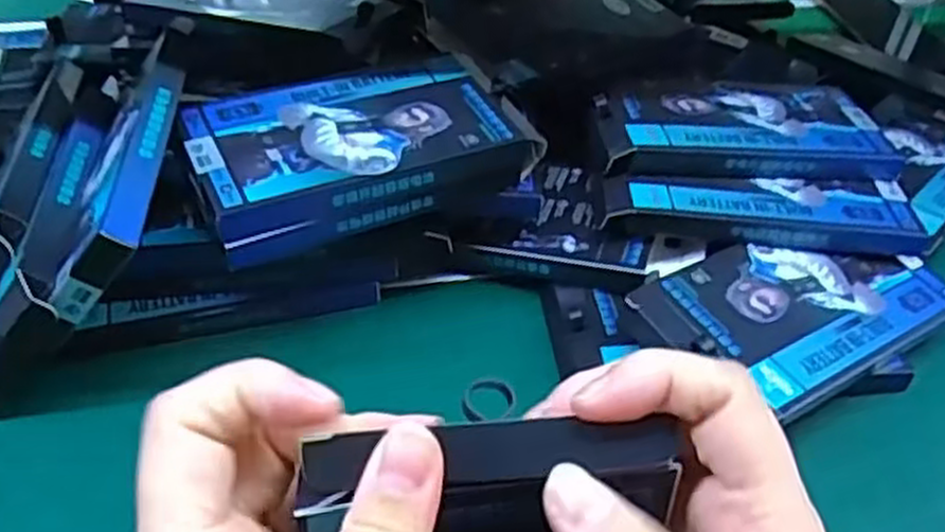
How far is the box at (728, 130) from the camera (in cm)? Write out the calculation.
Opposite edges: (592, 137), (893, 145)
Real span ~ 18.9 cm
Span in the image = sqrt((893 - 592)**2 + (145 - 137)**2) = 301 px
Focal length ~ 850 px
Distance = focal length * real span / span in the image = 850 * 18.9 / 301 = 53.4 cm
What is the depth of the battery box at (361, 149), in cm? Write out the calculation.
Opposite edges: (201, 200), (526, 119)
Real span ~ 18.1 cm
Span in the image = sqrt((526 - 201)**2 + (200 - 119)**2) = 335 px
Distance = focal length * real span / span in the image = 850 * 18.1 / 335 = 45.9 cm
